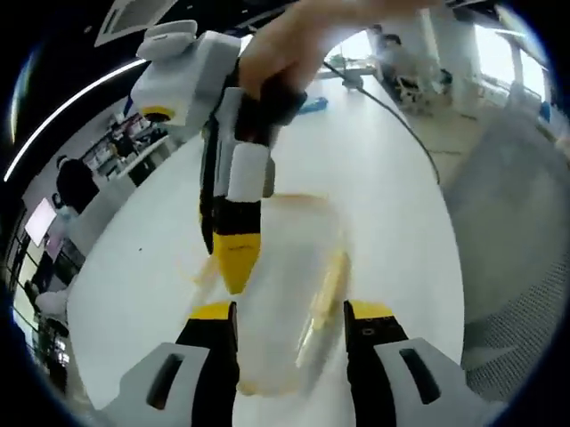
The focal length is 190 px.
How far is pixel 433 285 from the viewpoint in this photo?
144 mm

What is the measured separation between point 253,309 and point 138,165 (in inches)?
156.19

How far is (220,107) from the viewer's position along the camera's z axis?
3.71 inches

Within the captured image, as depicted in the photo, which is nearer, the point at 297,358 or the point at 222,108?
the point at 222,108

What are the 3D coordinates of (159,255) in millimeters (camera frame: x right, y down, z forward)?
(-263, 85, 308)

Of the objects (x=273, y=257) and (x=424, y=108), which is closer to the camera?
(x=273, y=257)

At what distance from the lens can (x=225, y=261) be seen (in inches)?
4.13

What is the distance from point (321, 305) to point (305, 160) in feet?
0.963

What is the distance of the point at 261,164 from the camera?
0.096 meters

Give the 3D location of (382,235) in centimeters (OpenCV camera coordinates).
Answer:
(11.2, 2.6, 21.0)

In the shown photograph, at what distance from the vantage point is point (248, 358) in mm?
150

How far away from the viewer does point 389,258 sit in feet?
0.610

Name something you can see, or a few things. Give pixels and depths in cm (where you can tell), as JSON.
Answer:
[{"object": "white bench", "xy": [392, 177], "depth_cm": 27.4}, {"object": "clear plastic food container", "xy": [289, 267]}]

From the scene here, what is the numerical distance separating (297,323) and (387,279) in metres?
0.104

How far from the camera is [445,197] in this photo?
130.9 cm

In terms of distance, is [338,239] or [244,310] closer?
[244,310]

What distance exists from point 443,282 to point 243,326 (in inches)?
8.87

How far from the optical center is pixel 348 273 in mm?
191
